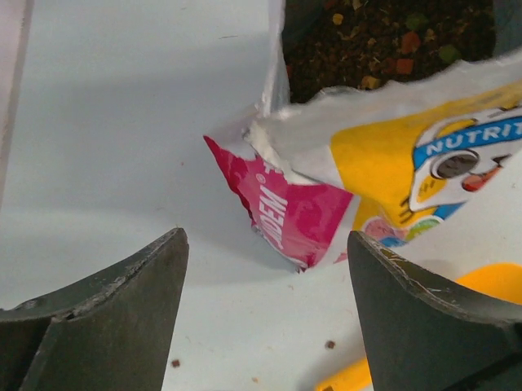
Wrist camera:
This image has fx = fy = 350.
how much further does the gripper need to advance to be level with the cat-food bag at (362, 160)
Roughly is fine. 41 mm
The cat-food bag at (362, 160) right of the gripper? Return a boolean. true
